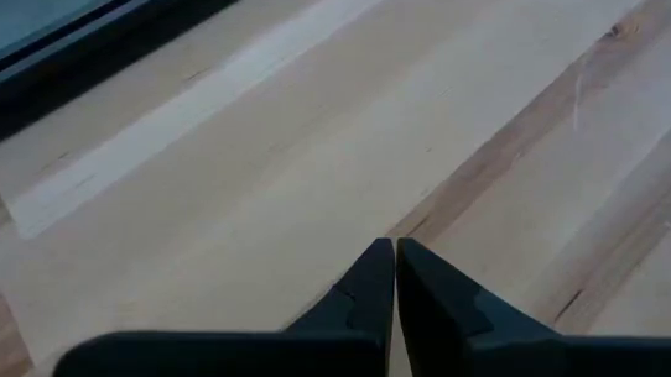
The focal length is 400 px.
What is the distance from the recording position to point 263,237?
14.7cm

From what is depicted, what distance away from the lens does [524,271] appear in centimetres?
13.1

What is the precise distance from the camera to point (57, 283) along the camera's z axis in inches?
5.78

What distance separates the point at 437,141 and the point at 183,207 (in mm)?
103

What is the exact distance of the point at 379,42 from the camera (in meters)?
0.19

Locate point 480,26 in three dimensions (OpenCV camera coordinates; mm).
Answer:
(71, -79, 192)

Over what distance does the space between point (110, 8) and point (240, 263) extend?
0.14 m

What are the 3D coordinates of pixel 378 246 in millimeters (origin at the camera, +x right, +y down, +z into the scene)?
(10, 14, 97)

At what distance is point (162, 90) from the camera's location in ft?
0.62

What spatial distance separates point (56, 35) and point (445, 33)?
17.6cm

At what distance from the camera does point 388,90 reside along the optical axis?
17.6 centimetres

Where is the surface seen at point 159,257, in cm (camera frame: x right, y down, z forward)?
(-6.3, 2.5, 14.8)

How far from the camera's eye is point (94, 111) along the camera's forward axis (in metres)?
0.19

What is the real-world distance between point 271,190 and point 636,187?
0.14m

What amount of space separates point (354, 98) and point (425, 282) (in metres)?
0.12

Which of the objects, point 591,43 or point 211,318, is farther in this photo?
point 591,43

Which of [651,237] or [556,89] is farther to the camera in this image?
[556,89]

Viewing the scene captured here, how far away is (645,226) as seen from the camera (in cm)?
13.4

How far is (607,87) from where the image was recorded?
6.54 inches

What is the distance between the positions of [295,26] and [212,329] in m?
0.15

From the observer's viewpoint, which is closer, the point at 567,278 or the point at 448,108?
the point at 567,278
